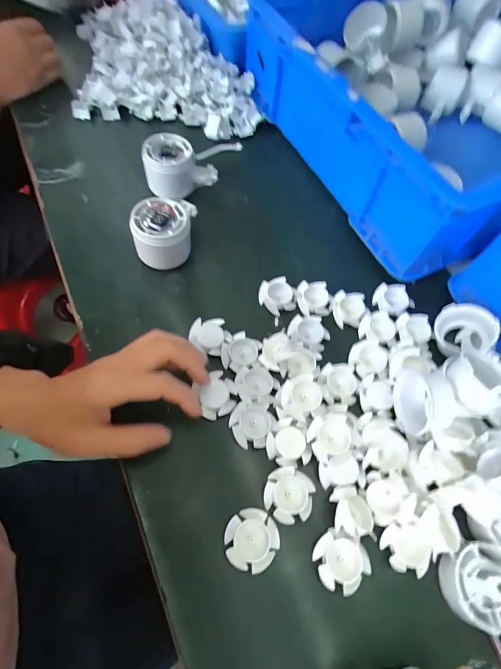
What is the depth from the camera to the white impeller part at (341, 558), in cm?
27.4
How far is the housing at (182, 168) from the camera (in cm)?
41.2
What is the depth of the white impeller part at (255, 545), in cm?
27.2
